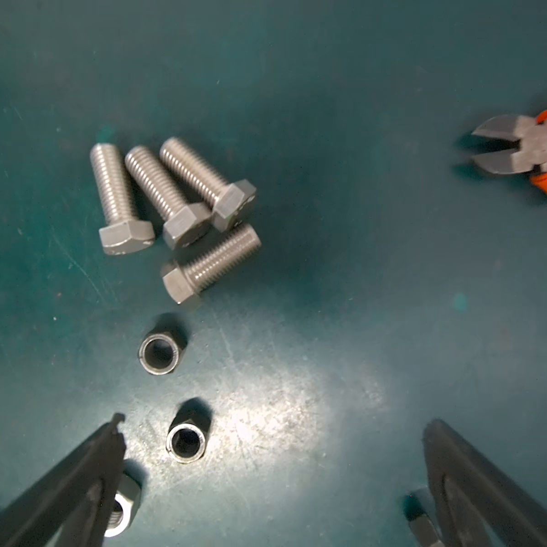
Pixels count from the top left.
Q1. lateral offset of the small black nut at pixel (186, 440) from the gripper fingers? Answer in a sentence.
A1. I'd say 1.8 inches left.

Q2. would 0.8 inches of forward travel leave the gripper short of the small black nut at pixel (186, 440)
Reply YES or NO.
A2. YES

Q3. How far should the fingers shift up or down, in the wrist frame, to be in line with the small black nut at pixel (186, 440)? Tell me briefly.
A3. A correction of 2.8 inches down.

